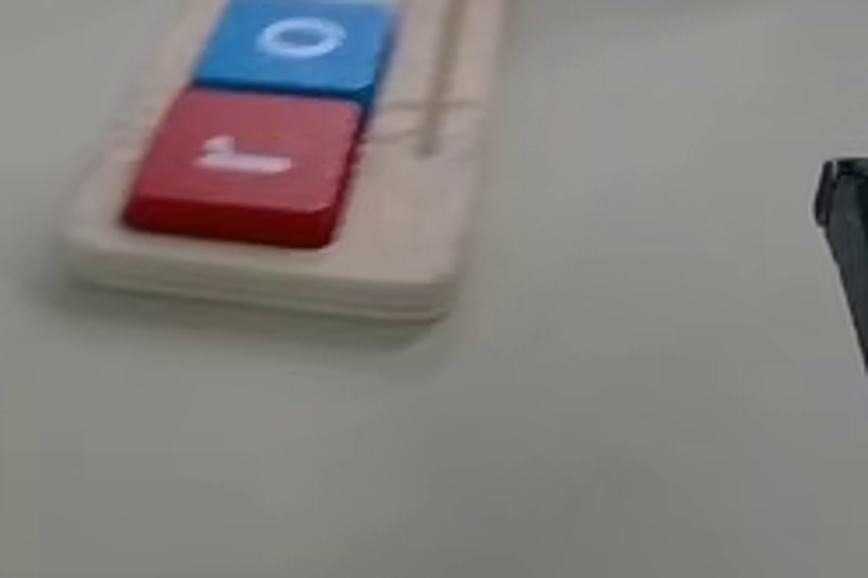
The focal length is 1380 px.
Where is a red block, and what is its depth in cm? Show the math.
Position in the image: (243, 166)
Endpoints: (144, 156), (353, 179)
Span in the image = √((353 − 144)² + (179 − 156)²) = 210 px
True span ≈ 3.1 cm
Distance from the camera = focal length × true span / span in the image = 1380 × 3.1 / 210 = 20.4 cm
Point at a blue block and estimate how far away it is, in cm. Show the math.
Position in the image: (320, 50)
Endpoints: (214, 33), (387, 59)
Span in the image = √((387 − 214)² + (59 − 33)²) = 175 px
True span ≈ 2.9 cm
Distance from the camera = focal length × true span / span in the image = 1380 × 2.9 / 175 = 22.9 cm
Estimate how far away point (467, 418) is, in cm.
16.9
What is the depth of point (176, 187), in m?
0.195
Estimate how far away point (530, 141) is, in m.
0.220
